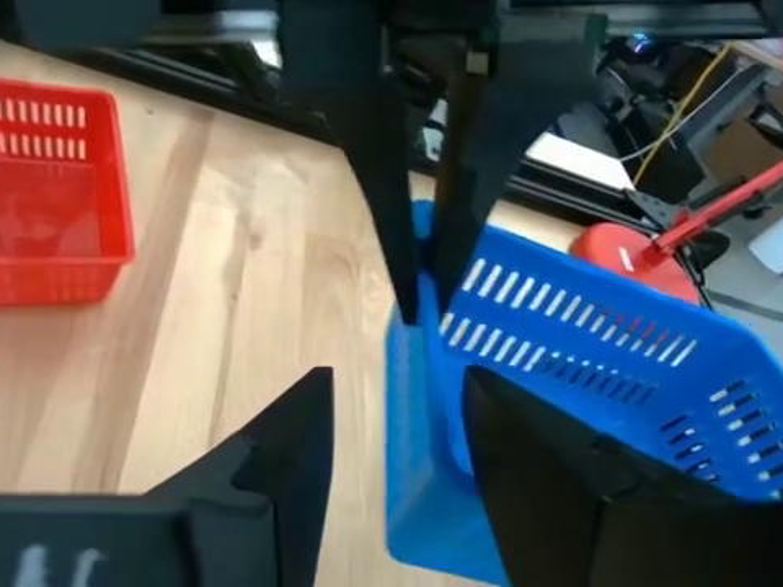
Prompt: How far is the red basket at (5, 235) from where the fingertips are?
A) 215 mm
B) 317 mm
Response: B

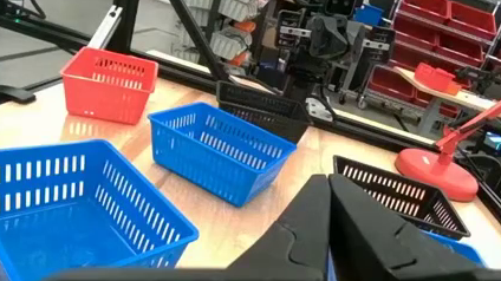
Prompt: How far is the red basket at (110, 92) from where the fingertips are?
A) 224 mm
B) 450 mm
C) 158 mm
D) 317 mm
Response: B

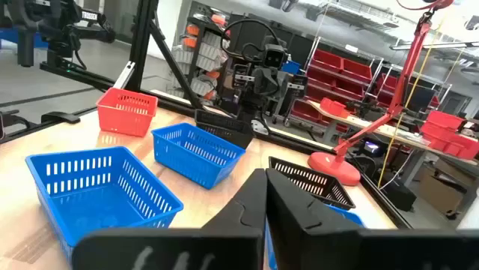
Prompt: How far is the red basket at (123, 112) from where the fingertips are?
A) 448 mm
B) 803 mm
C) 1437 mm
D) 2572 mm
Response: A

